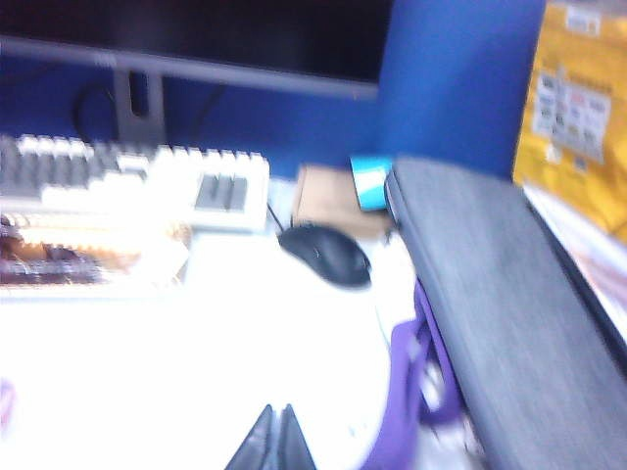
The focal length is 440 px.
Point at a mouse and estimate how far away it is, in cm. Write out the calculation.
Pixel: (325, 255)
Edge pixels: (315, 272), (343, 233)
Span in pixels = sqrt((343 - 315)**2 + (272 - 233)**2) = 48 px
Physical span ~ 5.5 cm
Distance from the camera = focal length * physical span / span in pixels = 440 * 5.5 / 48 = 50.4 cm
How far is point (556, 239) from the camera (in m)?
0.389
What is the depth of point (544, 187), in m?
0.608
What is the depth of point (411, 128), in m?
0.661
